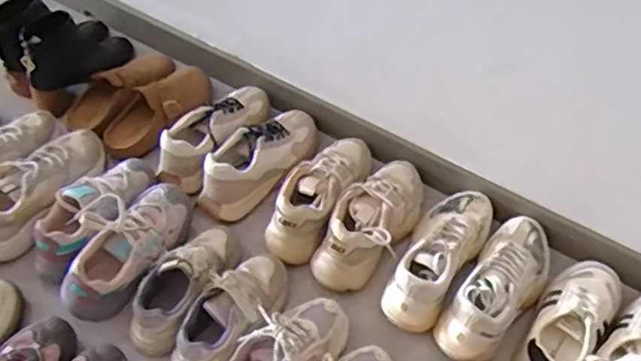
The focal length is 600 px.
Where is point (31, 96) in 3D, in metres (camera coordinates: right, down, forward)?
(-0.547, -0.159, 1.140)

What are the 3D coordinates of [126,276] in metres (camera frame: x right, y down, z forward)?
(-0.273, 0.135, 0.849)

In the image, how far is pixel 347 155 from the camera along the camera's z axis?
3.270 feet

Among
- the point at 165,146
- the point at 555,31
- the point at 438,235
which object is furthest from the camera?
the point at 165,146

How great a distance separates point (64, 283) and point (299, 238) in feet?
1.16

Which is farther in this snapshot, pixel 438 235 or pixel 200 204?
pixel 200 204

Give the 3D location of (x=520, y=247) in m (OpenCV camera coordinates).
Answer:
(0.304, 0.103, 0.916)

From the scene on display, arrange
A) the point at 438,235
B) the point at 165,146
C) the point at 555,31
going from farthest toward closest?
the point at 165,146 → the point at 438,235 → the point at 555,31

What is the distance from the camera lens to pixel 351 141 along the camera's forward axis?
3.423ft

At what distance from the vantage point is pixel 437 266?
2.811 feet

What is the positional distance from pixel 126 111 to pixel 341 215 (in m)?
0.46

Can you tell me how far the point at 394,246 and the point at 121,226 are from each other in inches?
16.34

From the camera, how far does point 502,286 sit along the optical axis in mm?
829

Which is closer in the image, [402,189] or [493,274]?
[493,274]

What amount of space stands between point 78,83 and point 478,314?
83.9cm

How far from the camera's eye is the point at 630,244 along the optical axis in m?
0.92

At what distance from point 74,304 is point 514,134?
0.70 m

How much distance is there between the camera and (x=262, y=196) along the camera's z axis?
3.312 feet

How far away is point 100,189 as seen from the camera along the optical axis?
93.3 cm

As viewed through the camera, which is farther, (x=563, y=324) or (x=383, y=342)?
(x=383, y=342)

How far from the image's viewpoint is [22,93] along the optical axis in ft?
3.85

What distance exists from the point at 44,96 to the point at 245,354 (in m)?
0.66

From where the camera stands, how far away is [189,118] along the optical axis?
1042 millimetres
